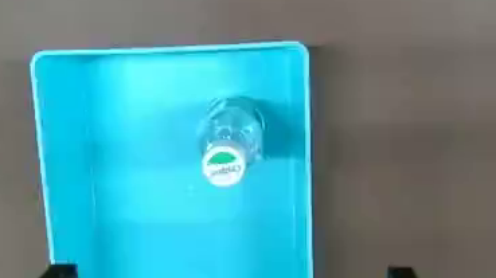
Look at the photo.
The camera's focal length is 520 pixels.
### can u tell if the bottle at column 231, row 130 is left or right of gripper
Left.

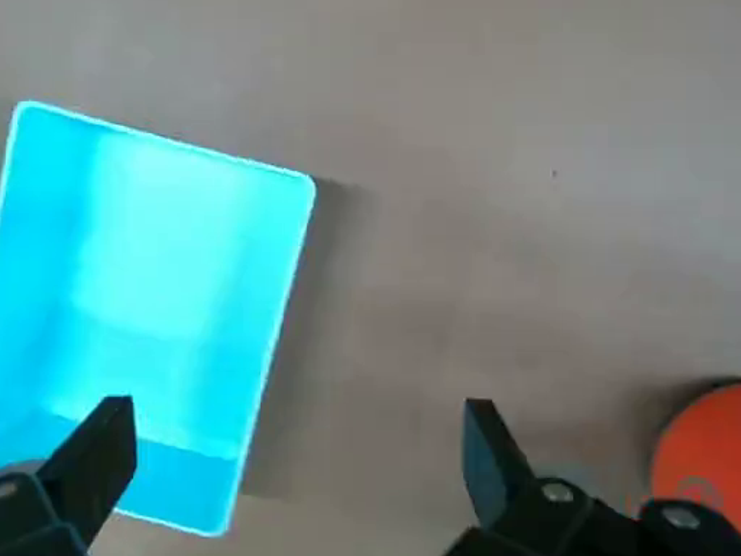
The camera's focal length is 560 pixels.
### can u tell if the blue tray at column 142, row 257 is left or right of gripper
Left.

